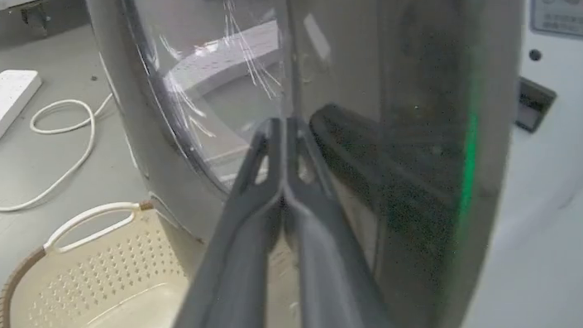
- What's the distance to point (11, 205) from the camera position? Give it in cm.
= 70.2
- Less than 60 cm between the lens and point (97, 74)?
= no
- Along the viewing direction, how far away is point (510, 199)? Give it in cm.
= 20.5
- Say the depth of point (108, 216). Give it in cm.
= 51.2
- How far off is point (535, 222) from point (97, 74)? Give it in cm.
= 104.4
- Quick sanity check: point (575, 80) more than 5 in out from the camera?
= yes
